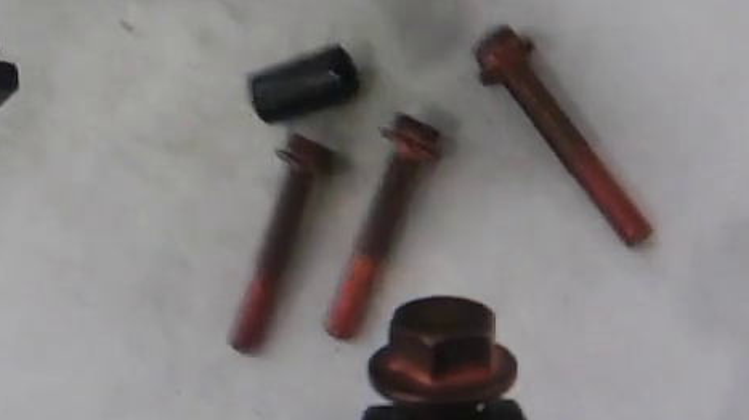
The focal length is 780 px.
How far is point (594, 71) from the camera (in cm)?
23.5
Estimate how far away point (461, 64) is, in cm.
24.6
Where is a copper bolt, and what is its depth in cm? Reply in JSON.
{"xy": [416, 141], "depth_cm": 24.1}
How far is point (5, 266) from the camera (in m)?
0.286
